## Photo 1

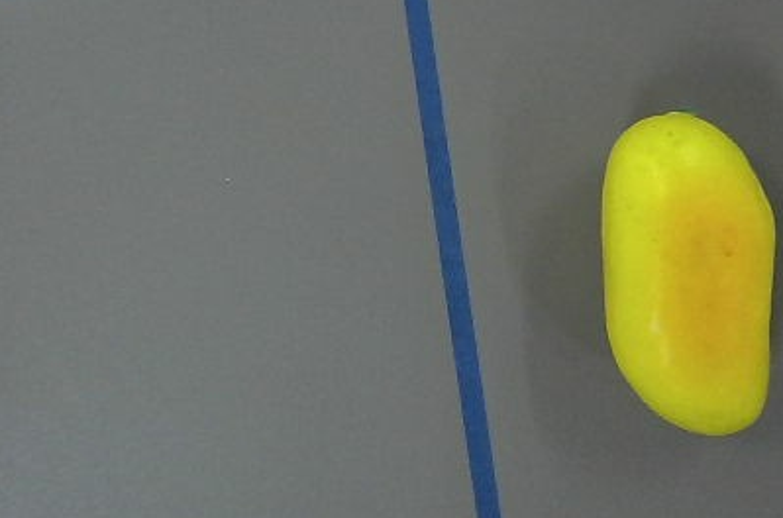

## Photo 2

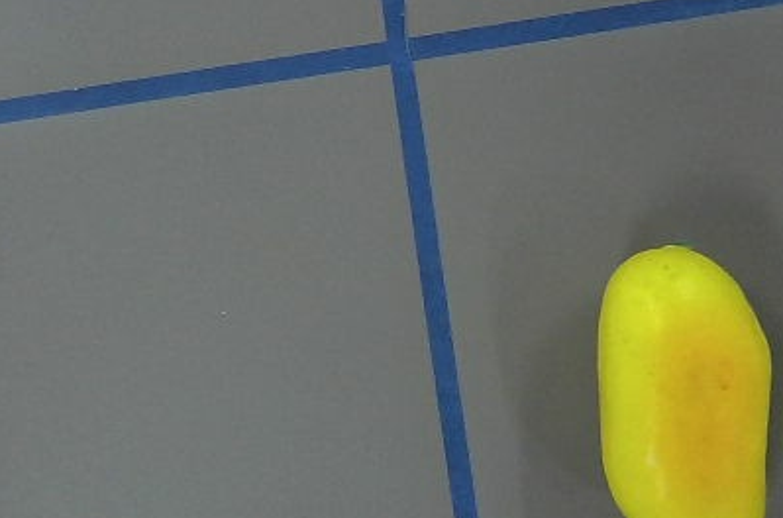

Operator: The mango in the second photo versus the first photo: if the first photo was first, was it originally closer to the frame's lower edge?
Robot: no
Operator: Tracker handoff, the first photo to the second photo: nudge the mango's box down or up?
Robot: down
